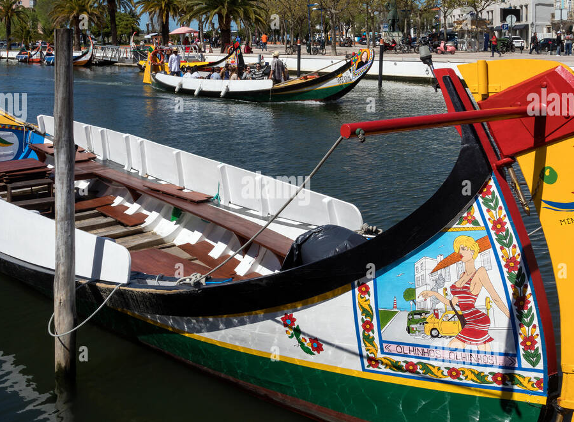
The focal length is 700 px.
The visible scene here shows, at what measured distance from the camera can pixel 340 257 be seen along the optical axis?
18.0 feet

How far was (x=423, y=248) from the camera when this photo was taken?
5.14 meters

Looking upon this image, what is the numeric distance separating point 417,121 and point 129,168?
8.59 meters

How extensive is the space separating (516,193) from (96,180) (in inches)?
330

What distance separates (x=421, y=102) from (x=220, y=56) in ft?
97.0

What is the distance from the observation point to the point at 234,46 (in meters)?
42.4

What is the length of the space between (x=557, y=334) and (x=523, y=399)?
163 inches

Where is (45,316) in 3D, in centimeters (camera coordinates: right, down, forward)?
(-313, 136, 894)

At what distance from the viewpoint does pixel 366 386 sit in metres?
5.63

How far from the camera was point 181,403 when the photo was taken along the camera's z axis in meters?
6.92

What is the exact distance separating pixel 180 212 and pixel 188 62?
40.5 metres

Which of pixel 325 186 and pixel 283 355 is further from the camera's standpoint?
pixel 325 186

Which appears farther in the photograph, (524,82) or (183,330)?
(183,330)

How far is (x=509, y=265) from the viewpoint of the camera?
4.89m

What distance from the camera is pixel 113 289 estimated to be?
715 centimetres

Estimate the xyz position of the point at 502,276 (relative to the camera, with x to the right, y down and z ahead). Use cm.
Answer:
(152, 46, 491)

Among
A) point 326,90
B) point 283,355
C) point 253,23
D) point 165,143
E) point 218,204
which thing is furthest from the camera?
point 253,23

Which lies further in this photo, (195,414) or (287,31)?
(287,31)

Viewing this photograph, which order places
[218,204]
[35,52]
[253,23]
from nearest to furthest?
1. [218,204]
2. [253,23]
3. [35,52]

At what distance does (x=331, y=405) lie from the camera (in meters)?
5.98

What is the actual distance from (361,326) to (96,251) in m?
3.30

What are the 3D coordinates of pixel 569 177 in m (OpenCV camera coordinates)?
(1.93, -0.23, 4.78)

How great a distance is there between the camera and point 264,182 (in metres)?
9.19
